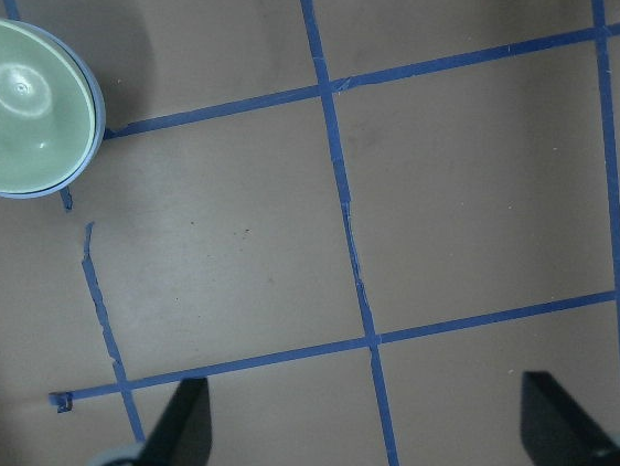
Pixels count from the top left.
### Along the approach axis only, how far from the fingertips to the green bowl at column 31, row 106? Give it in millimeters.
Approximately 282 mm.

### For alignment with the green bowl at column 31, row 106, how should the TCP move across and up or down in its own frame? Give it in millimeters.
Left 258 mm; up 106 mm.

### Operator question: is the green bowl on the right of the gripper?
No.

